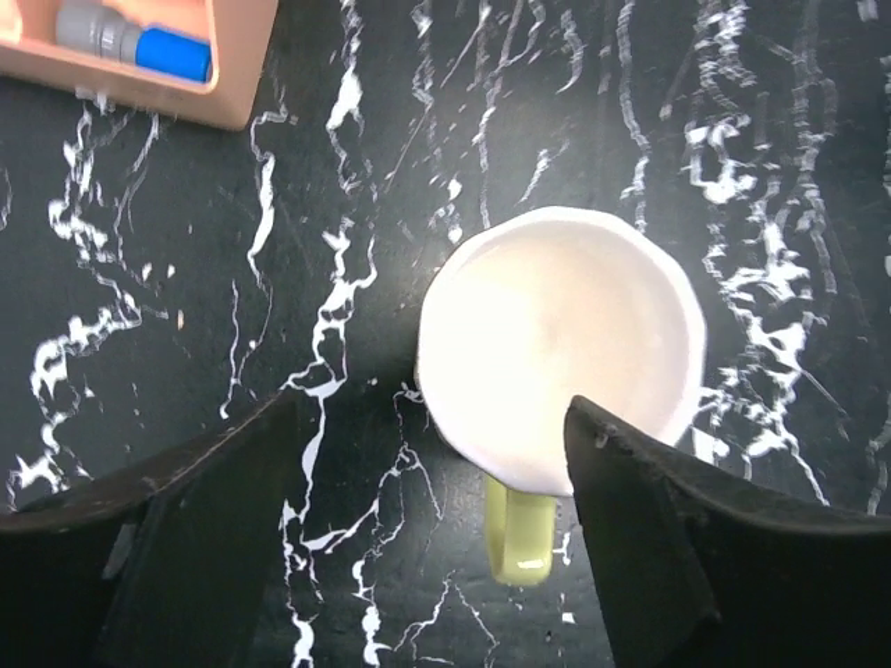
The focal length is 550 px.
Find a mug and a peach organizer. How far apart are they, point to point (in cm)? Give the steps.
Mug: at (558, 305), depth ≈ 17.6 cm
Peach organizer: at (237, 27), depth ≈ 22.9 cm
Gap across the image ≈ 17.3 cm
Depth gap = 22.9 − 17.6 = 5.3 cm
Straight-line distance = √(gap across the image² + depth gap²) = √(17.3² + 5.3²) = 18.1 cm
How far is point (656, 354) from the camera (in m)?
0.163
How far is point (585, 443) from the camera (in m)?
0.127
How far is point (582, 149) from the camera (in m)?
0.268
